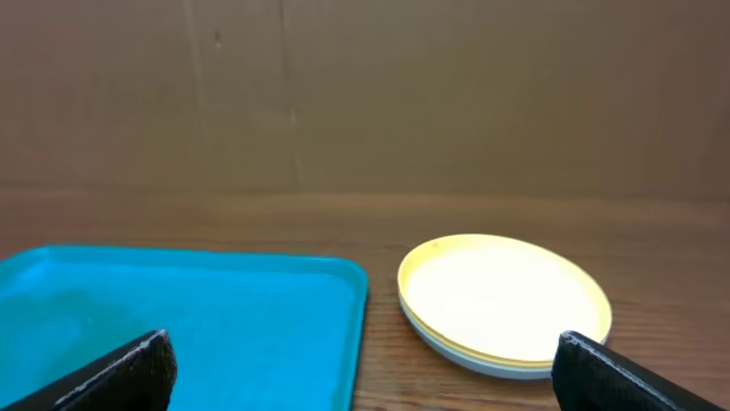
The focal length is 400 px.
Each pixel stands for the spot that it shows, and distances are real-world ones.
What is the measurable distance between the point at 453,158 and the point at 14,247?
1.992ft

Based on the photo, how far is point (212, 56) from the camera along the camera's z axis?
58.0 centimetres

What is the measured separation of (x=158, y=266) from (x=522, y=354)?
0.389 metres

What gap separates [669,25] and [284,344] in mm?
605

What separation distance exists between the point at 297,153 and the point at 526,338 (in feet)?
1.403

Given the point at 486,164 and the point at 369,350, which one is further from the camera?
the point at 486,164

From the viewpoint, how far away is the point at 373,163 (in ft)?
2.046

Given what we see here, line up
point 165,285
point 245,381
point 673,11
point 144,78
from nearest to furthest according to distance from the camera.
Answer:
point 245,381, point 165,285, point 673,11, point 144,78

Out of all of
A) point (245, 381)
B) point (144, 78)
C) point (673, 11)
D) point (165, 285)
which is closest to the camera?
point (245, 381)

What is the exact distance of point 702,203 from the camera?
57.6cm

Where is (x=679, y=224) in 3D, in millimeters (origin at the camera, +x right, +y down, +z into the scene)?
(418, 25, 525)

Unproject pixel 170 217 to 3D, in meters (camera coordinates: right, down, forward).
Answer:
(-0.282, 0.017, 0.572)

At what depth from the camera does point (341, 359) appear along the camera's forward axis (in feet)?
1.067

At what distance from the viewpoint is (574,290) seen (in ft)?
1.237

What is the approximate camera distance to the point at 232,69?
584 mm

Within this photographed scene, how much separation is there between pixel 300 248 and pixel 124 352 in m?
0.413

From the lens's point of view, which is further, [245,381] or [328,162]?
[328,162]

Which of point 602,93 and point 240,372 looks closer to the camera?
point 240,372

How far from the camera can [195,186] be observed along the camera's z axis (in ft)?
2.194

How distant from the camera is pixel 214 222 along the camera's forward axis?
1.829ft

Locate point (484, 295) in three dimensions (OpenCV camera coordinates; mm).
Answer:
(118, 88, 390)

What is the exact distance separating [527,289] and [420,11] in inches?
14.96

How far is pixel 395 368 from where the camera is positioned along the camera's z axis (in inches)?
12.56
